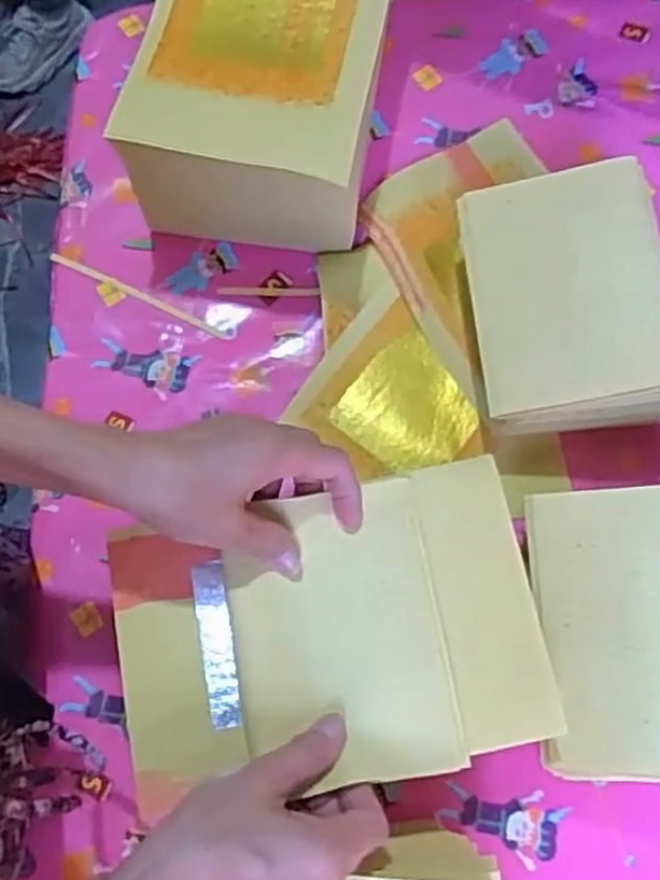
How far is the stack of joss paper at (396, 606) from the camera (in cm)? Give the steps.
Edges: (238, 666), (535, 601)
Physical size ≈ 16.7 cm
Apparent size = √((535 - 238)² + (666 - 601)²) = 304 px
Focal length ≈ 790 px
Distance from the camera = focal length × physical size / apparent size = 790 × 16.7 / 304 = 43.4 cm
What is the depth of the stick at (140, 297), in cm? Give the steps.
Edges: (50, 254), (228, 337)
Physical size ≈ 15.4 cm
Apparent size = √((228 - 50)² + (337 - 254)²) = 196 px
Distance from the camera = focal length × physical size / apparent size = 790 × 15.4 / 196 = 62.1 cm
